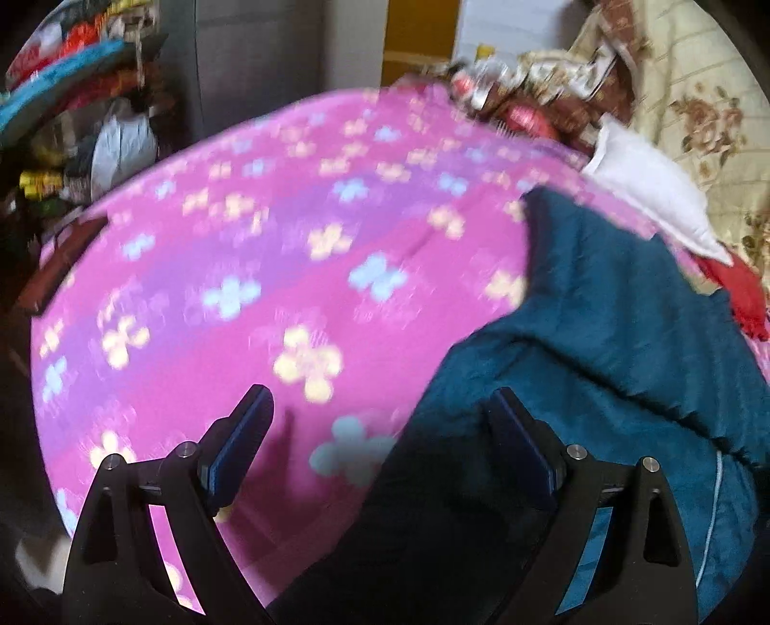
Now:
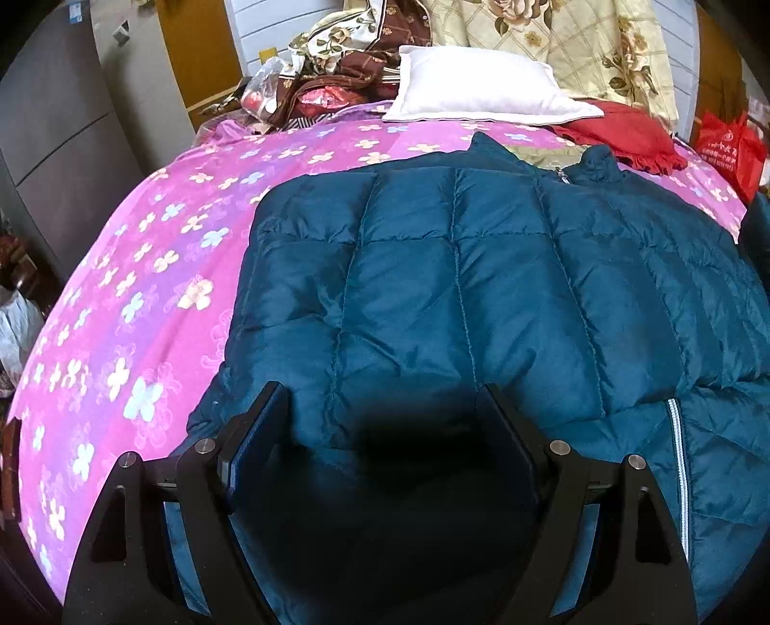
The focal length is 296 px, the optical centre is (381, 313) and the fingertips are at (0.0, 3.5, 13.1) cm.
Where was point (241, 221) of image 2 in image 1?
[480, 188]
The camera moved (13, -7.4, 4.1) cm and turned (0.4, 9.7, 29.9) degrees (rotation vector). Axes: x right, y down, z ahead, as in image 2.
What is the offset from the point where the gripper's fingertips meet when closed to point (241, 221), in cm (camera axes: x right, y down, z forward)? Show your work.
Match in image 1: (480, 188)
Lens distortion: too large to triangulate
Depth by eye: about 29.1 cm
Right of the camera: about -15.5 cm
Down from the camera: about -10.2 cm
Offset = (right, down, depth) - fingertips = (-15.5, -10.2, 29.1) - (0.0, 3.5, 13.1) = (-15.5, -13.7, 16.0) cm
Would closing now pinch that exact spot? no
